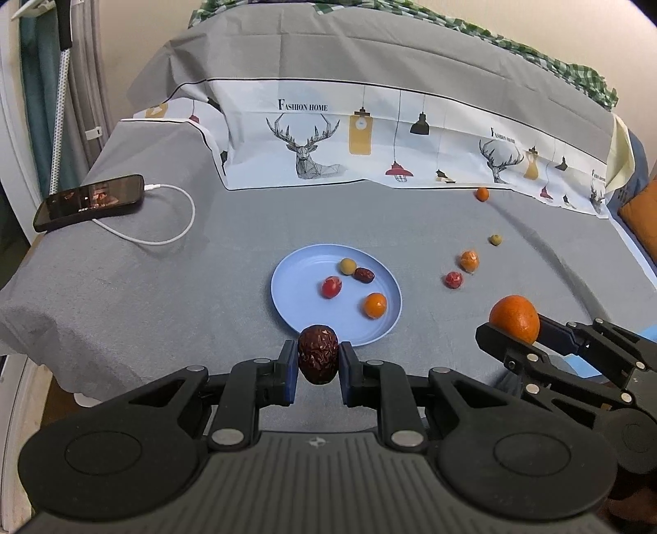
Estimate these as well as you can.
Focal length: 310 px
### Tell me how far into the scene the spot at (361, 169) sits, measured from the camera.
Roughly 744 millimetres.

### Tell me how far into the scene the spot at (321, 405) sits, measured from the camera.
Roughly 350 millimetres.

### Tell me how far into the scene the spot at (226, 252) sits, measured from the camera.
Roughly 489 millimetres.

### Tell me how far into the scene the spot at (562, 351) sits, measured from the camera.
Roughly 150 millimetres.

### Tell me how far into the scene the spot at (471, 190) sits, measured from the camera.
Roughly 758 millimetres.

### Tell me how far into the scene the spot at (149, 284) sits, measured from the camera.
Roughly 307 millimetres.

### Tell me how far into the scene the spot at (185, 385) sits, measured from the camera.
Roughly 82 millimetres.

